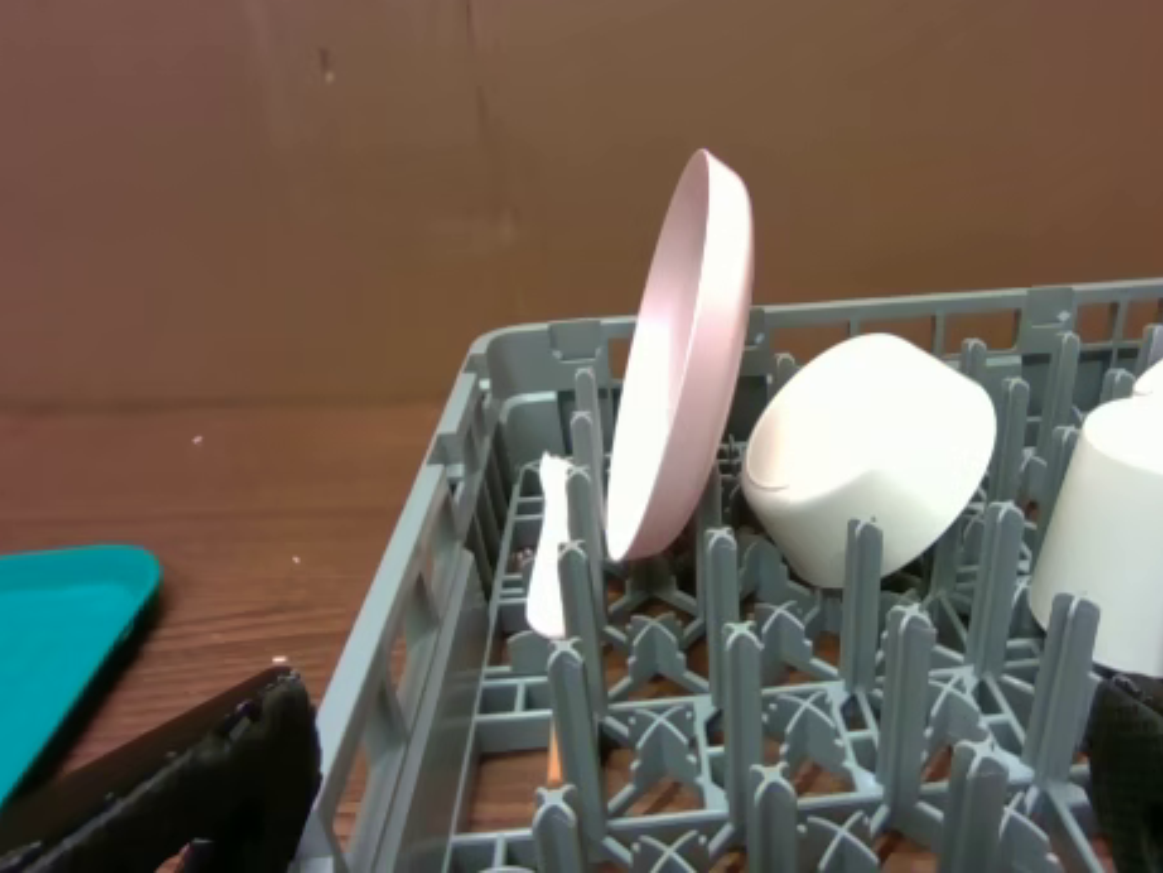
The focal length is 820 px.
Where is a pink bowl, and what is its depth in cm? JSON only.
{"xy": [677, 468], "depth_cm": 28.8}
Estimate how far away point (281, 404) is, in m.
0.64
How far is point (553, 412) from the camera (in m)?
0.48
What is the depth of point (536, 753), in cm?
31.6
